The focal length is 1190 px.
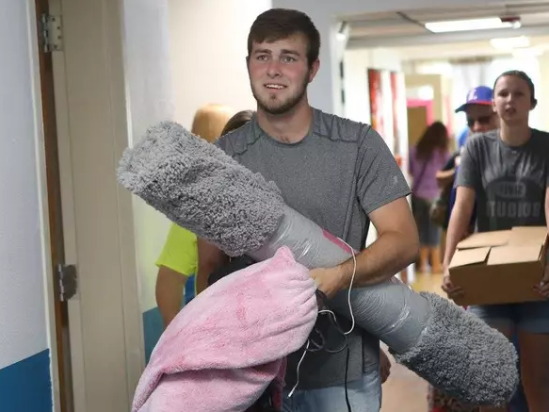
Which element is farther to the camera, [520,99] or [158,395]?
[520,99]

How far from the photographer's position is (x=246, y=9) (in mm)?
5647

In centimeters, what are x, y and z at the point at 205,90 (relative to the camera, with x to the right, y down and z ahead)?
(-32, -54, 554)

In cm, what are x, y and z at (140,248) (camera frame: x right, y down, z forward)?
(-42, 13, 372)

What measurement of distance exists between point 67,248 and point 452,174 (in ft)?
9.23

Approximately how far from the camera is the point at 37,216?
297 cm

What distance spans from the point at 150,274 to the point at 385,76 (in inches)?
361

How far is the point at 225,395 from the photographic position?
2.20 metres

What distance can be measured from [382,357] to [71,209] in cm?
131

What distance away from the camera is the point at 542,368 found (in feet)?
13.6

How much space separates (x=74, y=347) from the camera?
3727 mm

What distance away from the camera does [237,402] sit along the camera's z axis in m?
2.21

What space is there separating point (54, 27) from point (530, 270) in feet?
5.56

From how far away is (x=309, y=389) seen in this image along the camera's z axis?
261cm

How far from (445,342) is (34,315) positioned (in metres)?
1.05

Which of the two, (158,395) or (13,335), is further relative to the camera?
(13,335)

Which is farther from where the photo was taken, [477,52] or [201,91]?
[477,52]

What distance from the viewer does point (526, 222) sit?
430 cm

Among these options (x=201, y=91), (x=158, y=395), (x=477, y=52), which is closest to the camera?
(x=158, y=395)

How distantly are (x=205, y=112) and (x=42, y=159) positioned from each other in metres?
1.23

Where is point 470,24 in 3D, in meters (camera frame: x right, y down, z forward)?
(1.60, -1.48, 9.80)

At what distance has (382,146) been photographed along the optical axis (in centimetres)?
262

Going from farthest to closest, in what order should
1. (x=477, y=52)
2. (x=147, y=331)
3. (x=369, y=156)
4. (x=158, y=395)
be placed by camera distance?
(x=477, y=52)
(x=147, y=331)
(x=369, y=156)
(x=158, y=395)
